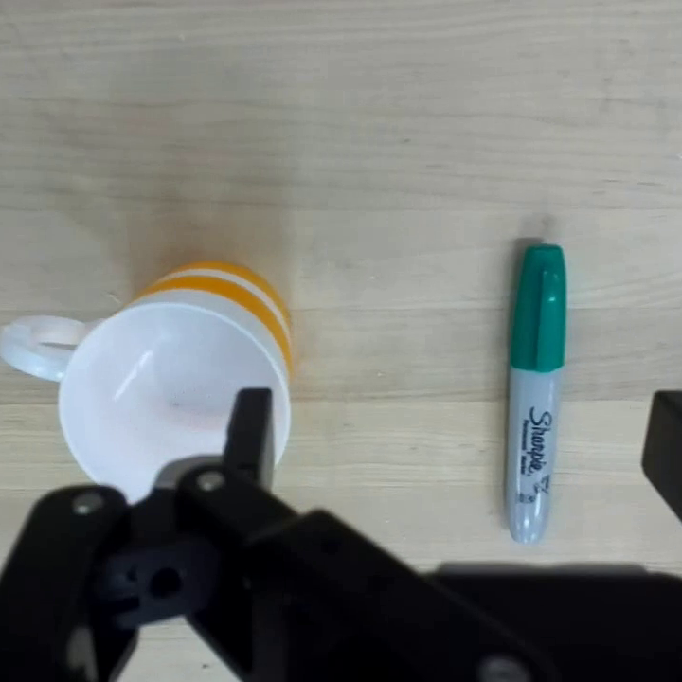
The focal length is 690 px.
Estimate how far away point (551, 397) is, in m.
0.296
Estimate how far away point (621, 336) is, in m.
0.304
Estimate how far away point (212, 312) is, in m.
0.212
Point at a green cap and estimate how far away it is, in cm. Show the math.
Pixel: (540, 306)
Edge pixels: (536, 370), (541, 244)
Size in the image = sqrt((541 - 536)^2 + (370 - 244)^2) = 126 px
Real size: about 5.2 cm
Depth = focal length * real size / size in the image = 690 * 5.2 / 126 = 28.5 cm
